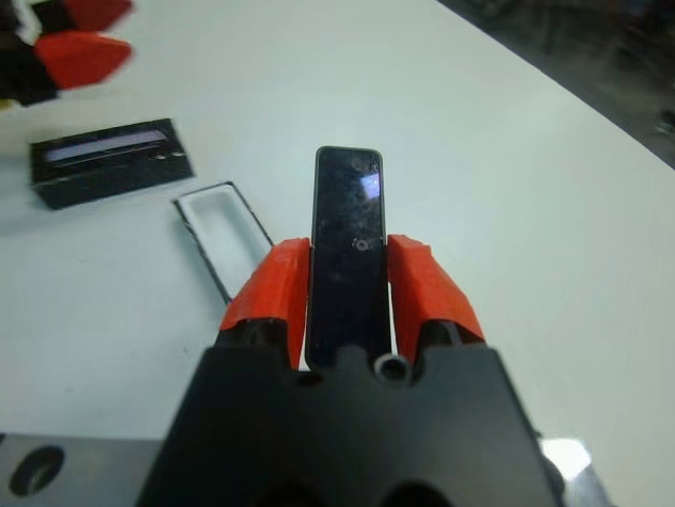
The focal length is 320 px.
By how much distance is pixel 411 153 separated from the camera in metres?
0.35

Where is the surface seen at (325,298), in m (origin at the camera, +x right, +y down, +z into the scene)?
(-0.004, 0.016, 0.112)

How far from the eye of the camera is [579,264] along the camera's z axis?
293mm

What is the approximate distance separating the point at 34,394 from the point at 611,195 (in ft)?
1.77

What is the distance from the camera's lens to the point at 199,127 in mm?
329

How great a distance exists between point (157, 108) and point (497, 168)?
36.6 centimetres

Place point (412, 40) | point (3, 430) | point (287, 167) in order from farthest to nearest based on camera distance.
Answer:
1. point (412, 40)
2. point (287, 167)
3. point (3, 430)

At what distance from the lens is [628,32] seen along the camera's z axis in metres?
2.48

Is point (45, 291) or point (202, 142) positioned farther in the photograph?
point (202, 142)

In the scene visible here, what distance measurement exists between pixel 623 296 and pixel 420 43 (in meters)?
0.44

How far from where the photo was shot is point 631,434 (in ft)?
0.69

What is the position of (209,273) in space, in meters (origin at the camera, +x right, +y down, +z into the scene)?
(-0.095, 0.015, 0.238)

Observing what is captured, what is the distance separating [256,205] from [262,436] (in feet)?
0.82

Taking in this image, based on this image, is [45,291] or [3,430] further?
[45,291]

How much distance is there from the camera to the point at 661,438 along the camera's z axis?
0.21 metres

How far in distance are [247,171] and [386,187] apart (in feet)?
0.43

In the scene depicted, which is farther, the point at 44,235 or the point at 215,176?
the point at 215,176

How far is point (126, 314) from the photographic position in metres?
0.21

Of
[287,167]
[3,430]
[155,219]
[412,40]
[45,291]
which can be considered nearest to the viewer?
[3,430]

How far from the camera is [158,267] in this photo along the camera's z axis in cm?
23.5

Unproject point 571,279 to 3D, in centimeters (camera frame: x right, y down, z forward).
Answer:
(21.3, 2.3, 28.2)

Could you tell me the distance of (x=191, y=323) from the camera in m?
0.21

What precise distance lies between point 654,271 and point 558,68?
231.1 cm
